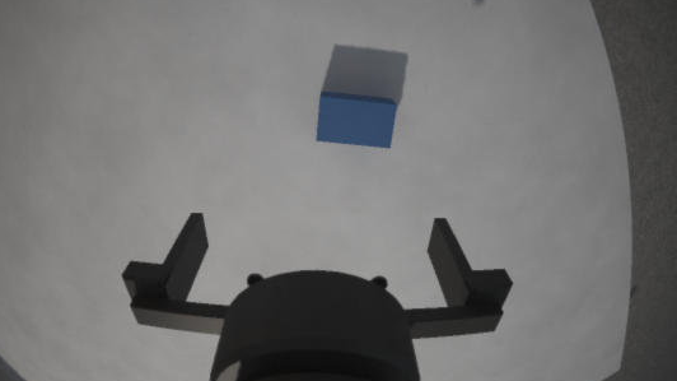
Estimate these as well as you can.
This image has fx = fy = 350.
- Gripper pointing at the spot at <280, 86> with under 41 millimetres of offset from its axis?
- Nope.
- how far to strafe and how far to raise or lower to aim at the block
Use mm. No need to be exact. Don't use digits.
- Right: twenty millimetres, up: thirty-three millimetres.
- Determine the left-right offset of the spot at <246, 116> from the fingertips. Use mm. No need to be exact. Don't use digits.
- Left: forty-five millimetres.
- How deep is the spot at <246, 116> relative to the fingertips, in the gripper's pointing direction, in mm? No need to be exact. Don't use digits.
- Seventy-eight millimetres.
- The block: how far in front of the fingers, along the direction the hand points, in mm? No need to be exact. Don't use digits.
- Fifty-eight millimetres.
